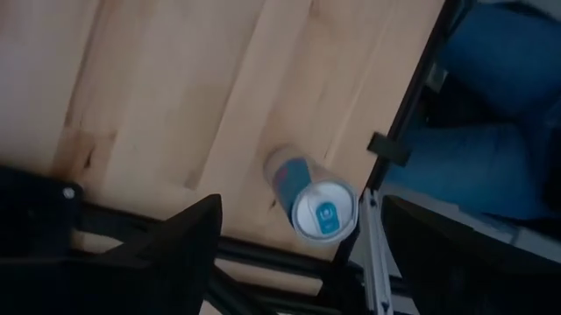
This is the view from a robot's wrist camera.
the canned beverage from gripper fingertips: 0.096m
